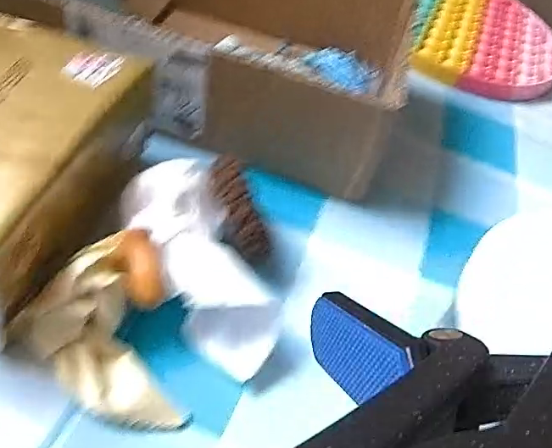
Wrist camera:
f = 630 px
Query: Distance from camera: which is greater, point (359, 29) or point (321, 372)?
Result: Point (359, 29).
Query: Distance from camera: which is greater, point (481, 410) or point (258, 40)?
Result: Point (258, 40).
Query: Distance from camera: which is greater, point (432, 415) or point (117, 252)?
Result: Point (117, 252).
